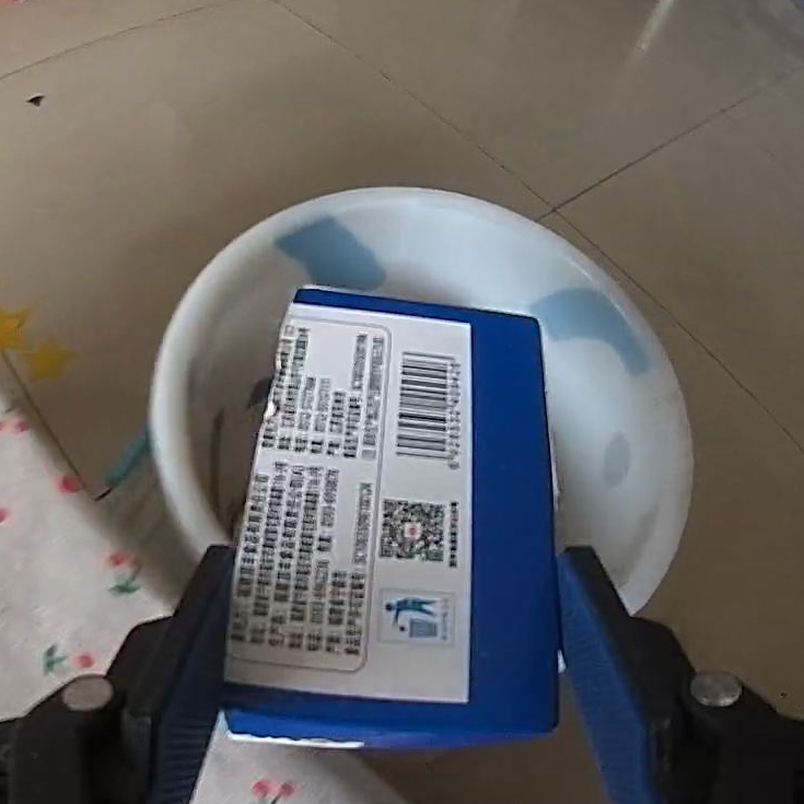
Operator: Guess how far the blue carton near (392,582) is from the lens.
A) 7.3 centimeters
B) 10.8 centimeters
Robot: B) 10.8 centimeters
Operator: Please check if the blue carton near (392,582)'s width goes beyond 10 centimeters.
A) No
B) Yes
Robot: A) No
